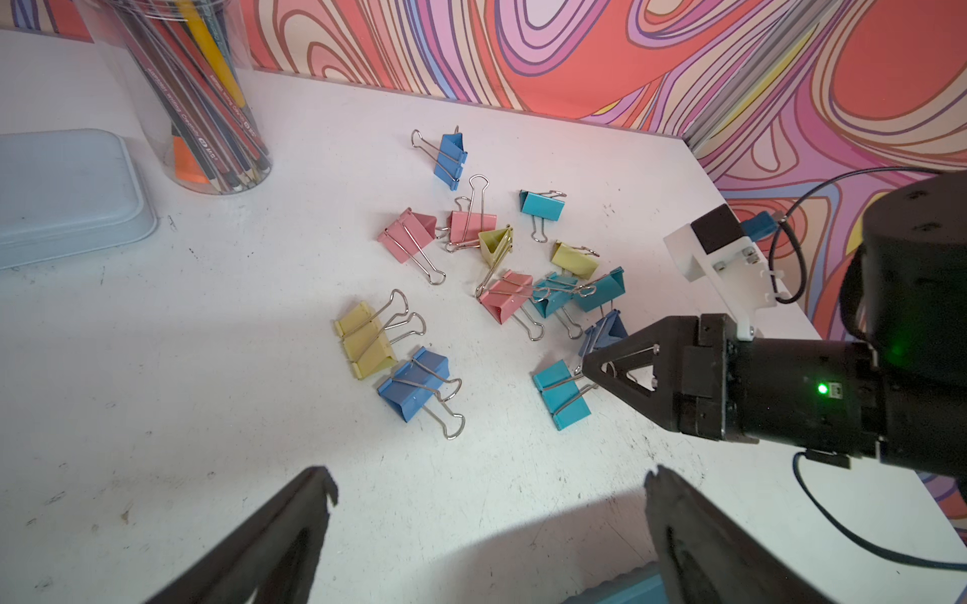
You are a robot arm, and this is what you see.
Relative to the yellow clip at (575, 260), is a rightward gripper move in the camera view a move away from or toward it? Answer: toward
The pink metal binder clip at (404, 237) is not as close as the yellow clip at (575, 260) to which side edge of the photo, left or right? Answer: right
